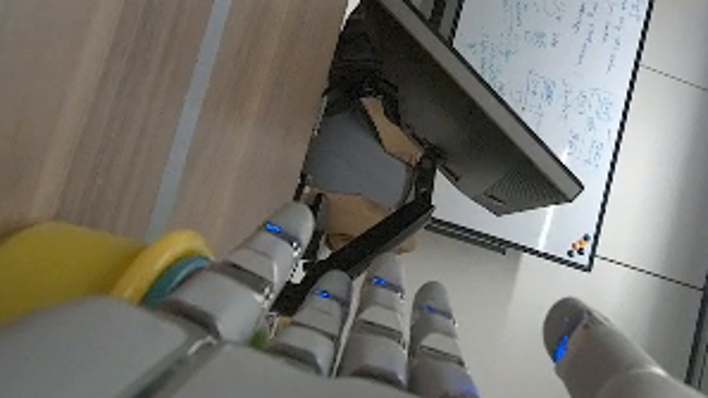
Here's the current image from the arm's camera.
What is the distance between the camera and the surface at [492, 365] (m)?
Roughly 2.118 m.
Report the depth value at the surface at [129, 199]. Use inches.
Roughly 9.8 in.
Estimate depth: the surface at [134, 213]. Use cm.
Roughly 25.6 cm.
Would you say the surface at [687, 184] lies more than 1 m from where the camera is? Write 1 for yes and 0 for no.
1
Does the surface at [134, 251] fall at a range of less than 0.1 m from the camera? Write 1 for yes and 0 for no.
0
